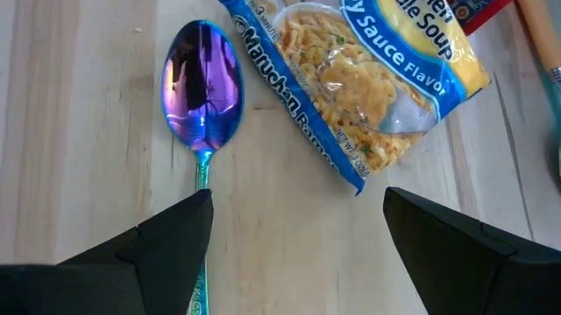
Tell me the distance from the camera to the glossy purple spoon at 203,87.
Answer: Approx. 141 mm.
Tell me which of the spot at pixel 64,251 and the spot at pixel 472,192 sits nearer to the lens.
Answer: The spot at pixel 64,251.
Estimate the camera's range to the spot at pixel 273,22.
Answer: Approx. 156 mm.
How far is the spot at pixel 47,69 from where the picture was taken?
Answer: Approx. 157 mm.
